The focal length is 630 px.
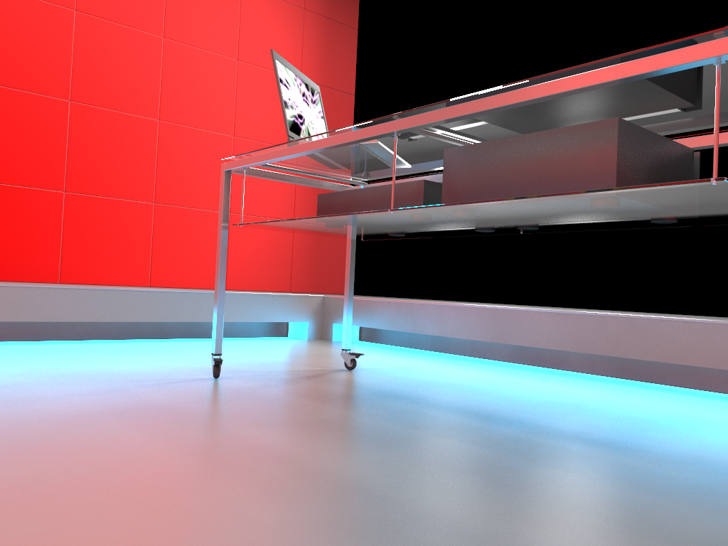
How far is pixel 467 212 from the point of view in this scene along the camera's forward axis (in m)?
1.37

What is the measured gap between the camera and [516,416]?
5.17ft

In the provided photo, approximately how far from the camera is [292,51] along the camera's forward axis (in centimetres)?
438

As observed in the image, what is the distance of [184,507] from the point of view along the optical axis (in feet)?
2.73

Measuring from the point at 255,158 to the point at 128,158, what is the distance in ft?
6.96

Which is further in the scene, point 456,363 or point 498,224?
point 456,363

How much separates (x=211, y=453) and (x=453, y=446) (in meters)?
0.46

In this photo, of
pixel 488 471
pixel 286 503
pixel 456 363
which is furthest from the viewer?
pixel 456 363

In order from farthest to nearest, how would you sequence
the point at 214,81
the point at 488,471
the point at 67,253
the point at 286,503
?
1. the point at 214,81
2. the point at 67,253
3. the point at 488,471
4. the point at 286,503

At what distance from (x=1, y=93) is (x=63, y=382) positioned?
85.6 inches

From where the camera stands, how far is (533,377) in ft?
7.67

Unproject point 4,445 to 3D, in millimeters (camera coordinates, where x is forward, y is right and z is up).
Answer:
(1093, -623, -299)

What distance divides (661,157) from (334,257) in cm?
347

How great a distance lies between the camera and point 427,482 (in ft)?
3.26

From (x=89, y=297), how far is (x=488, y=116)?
2074 mm

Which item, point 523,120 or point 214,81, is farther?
point 214,81

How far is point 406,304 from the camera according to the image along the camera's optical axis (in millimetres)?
3075

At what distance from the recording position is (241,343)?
10.4 feet

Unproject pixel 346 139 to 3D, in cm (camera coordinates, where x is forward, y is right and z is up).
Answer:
(152, -4, 32)

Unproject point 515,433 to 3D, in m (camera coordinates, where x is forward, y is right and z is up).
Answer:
(1.38, 0.33, -0.35)

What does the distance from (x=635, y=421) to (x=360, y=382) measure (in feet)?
2.69

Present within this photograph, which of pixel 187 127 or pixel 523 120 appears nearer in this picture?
pixel 523 120

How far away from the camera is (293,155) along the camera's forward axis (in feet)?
5.56
